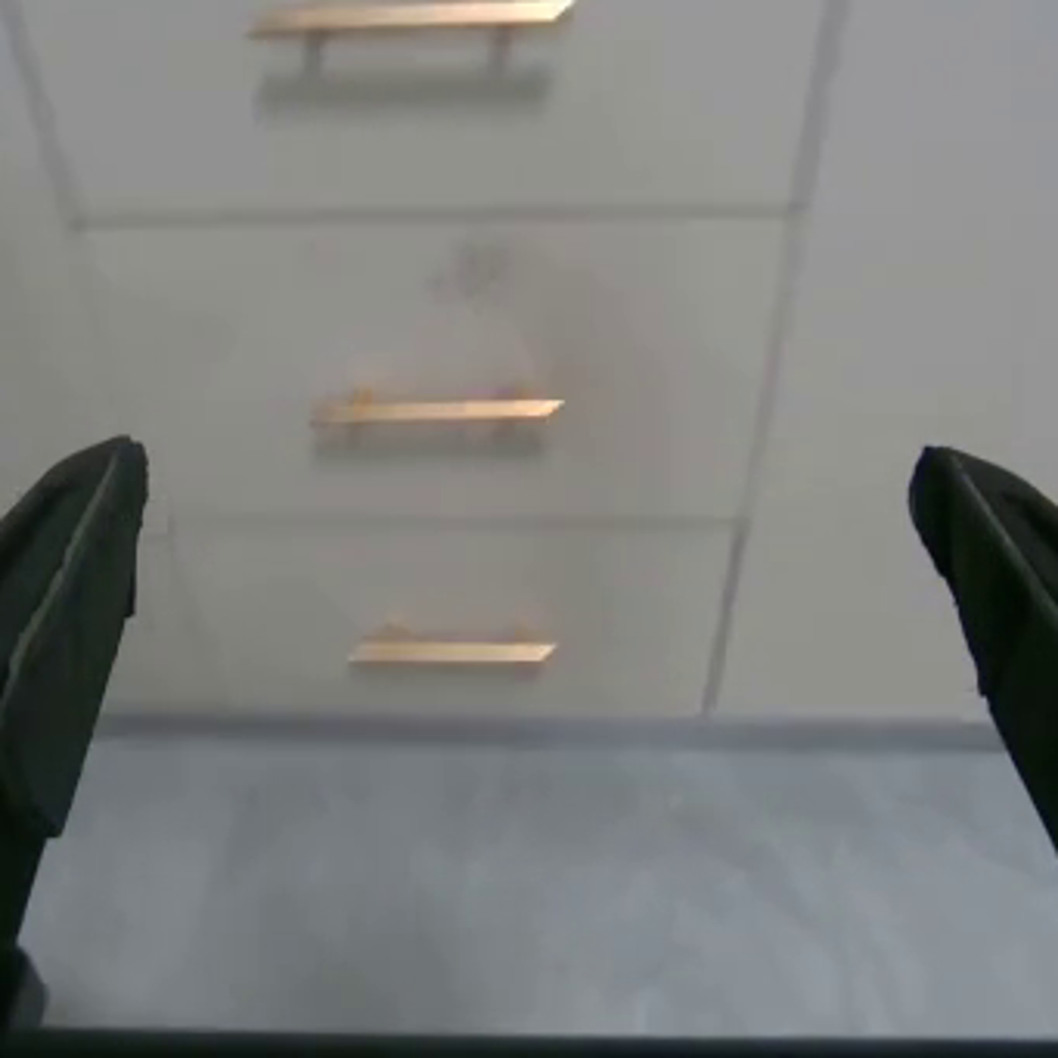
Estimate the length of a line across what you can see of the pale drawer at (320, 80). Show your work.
Physical span: about 39.7 cm
Opposite edges: (44, 80), (805, 80)
Apparent span = 805 - 44 = 761 px
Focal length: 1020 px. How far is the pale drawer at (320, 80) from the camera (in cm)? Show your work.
Distance = focal length * physical span / apparent span = 1020 * 39.7 / 761 = 53.2 cm
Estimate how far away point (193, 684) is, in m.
0.897
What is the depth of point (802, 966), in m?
0.762
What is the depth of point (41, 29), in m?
0.512
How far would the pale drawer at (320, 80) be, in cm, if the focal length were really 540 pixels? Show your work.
Distance = focal length * physical span / apparent span = 540 * 39.7 / 761 = 28.2 cm
